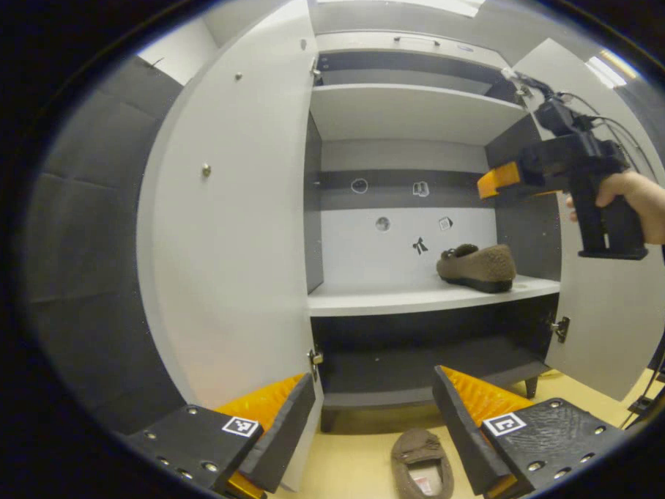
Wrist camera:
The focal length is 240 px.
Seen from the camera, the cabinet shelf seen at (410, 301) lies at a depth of 340mm.
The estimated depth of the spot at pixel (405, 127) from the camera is 498mm.
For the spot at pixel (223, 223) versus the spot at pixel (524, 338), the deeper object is the spot at pixel (524, 338).
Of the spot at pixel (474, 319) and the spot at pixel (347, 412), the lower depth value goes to the spot at pixel (347, 412).
